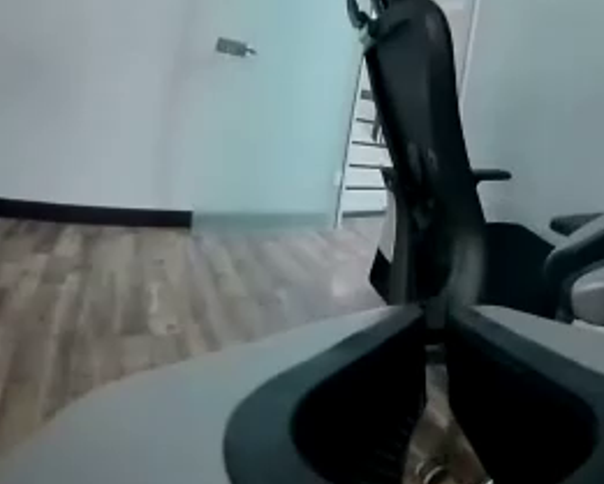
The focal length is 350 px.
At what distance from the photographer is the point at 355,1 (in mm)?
606

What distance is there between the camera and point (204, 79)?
1.800 metres

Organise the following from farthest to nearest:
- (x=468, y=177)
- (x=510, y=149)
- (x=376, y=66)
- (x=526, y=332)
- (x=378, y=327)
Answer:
(x=510, y=149) → (x=376, y=66) → (x=468, y=177) → (x=378, y=327) → (x=526, y=332)

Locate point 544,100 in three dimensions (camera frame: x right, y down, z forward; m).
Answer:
(0.842, -0.472, 0.953)

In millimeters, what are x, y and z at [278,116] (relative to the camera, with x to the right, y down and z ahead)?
(-159, -710, 2002)

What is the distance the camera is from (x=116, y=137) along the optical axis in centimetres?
179.3

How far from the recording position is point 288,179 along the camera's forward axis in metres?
2.182

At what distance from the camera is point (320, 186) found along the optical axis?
2.277 m

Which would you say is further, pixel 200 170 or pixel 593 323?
pixel 200 170

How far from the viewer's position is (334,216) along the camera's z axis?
240.7cm

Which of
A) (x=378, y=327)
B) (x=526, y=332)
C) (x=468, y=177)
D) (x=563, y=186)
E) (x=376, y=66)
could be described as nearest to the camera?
(x=526, y=332)

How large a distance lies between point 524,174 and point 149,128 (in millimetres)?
1813

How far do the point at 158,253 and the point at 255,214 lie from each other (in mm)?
638

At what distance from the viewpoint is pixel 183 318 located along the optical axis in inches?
51.70

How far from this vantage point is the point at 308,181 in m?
2.231

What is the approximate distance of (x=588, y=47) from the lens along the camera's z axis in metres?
0.756

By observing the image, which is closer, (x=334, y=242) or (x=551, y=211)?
(x=551, y=211)

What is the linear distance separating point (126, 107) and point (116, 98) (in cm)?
6.5

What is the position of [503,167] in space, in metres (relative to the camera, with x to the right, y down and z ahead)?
(0.756, -0.257, 1.160)

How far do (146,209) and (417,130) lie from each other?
175.4cm

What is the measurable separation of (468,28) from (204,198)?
1665mm

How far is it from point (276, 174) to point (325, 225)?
1.645 ft
